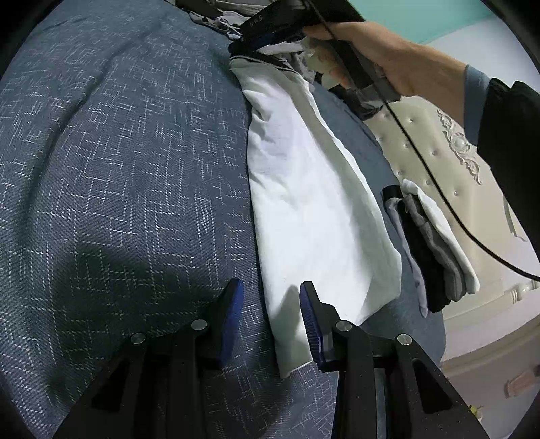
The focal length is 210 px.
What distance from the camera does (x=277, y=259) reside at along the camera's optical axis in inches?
5.40

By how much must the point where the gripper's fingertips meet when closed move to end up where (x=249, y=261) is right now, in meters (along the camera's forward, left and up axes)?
(-0.002, 0.013, 0.017)

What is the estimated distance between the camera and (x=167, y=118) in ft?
0.39

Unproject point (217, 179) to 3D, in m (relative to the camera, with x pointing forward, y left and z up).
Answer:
(0.132, 0.035, 0.035)

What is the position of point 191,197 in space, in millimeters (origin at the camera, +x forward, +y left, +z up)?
(114, 46, 20)

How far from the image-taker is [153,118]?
11.0cm

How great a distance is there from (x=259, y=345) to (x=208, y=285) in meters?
0.05

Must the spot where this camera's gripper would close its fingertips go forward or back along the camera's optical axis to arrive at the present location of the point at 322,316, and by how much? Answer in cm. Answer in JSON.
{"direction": "back", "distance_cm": 4.4}

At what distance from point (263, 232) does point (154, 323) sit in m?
0.09

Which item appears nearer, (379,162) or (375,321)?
(375,321)

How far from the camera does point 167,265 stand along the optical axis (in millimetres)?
92

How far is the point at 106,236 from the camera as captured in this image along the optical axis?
73 mm

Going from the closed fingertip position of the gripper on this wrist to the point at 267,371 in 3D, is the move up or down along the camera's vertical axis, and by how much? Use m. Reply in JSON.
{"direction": "down", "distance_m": 0.050}

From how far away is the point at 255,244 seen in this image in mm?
137

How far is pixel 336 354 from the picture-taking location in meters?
0.07

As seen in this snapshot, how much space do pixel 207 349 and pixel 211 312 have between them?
20mm

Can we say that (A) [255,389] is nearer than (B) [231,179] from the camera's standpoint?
Yes

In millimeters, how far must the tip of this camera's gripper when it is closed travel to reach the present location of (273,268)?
12

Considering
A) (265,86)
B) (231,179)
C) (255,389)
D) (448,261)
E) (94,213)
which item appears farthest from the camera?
(448,261)

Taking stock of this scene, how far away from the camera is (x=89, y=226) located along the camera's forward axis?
6.7 cm

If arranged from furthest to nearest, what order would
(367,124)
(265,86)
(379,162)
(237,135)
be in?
(367,124) → (379,162) → (265,86) → (237,135)

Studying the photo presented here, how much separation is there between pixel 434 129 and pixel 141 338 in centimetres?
108.8

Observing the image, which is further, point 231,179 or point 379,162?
point 379,162

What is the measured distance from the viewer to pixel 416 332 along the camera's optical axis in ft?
0.96

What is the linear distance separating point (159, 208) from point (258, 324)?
0.09 metres

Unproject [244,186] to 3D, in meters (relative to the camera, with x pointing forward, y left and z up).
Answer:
(0.149, 0.019, 0.033)

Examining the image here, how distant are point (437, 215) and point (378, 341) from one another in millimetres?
499
